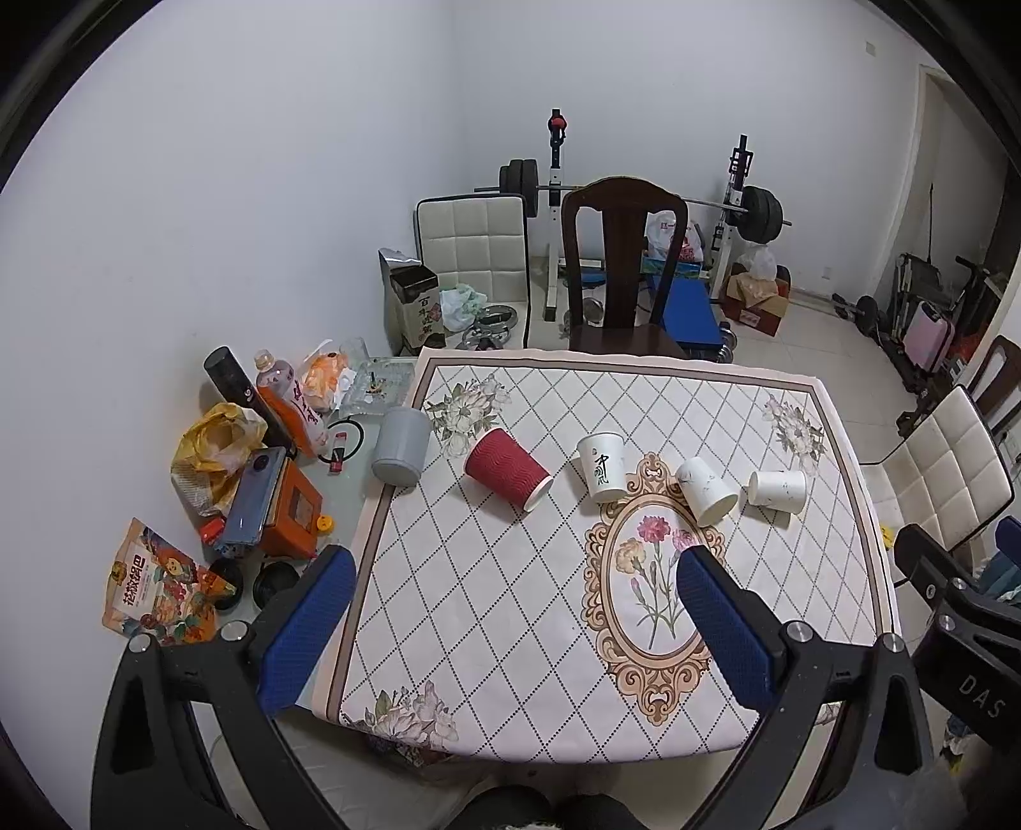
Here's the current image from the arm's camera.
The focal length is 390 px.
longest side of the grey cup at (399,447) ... 12.4 cm
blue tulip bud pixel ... Not in the image
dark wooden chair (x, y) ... (624,269)
